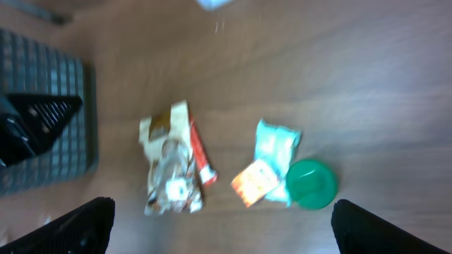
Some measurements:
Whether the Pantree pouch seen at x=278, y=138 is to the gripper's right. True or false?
True

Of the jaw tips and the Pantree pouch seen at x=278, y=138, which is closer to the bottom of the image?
The jaw tips

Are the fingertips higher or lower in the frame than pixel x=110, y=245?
Higher

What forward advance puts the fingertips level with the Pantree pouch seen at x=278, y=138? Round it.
Approx. 10 in

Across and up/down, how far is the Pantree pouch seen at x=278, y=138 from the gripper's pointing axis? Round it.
Right by 3 in, then down by 4 in

